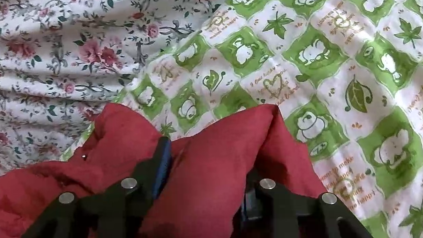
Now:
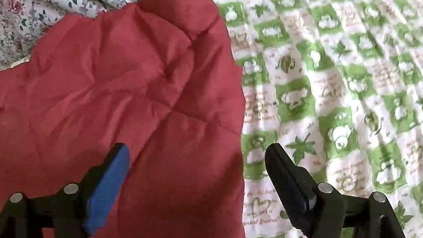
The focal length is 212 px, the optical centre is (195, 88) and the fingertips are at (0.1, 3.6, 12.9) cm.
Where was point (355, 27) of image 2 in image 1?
out of view
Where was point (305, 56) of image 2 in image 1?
[378, 71]
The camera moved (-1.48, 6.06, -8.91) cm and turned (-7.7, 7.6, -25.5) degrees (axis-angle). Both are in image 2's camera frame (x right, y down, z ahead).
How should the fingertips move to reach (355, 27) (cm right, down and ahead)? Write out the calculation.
Same point in image 1: out of view, so can't triangulate
Estimated depth ≈ 20.4 cm
Right of the camera ≈ 20.4 cm
Down from the camera ≈ -7.7 cm
From the fingertips = (right, down, depth) − fingertips = (20.4, -7.7, 20.4) − (0.1, 3.6, 12.9) = (20.3, -11.3, 7.5) cm
Between the fingers? no
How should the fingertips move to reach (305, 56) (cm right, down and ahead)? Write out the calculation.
Same point in image 1: (378, 71)
Lens distortion: too large to triangulate
Estimated depth ≈ 20.9 cm
Right of the camera ≈ 12.1 cm
Down from the camera ≈ -3.4 cm
From the fingertips = (right, down, depth) − fingertips = (12.1, -3.4, 20.9) − (0.1, 3.6, 12.9) = (12.0, -7.0, 8.0) cm
Between the fingers? no
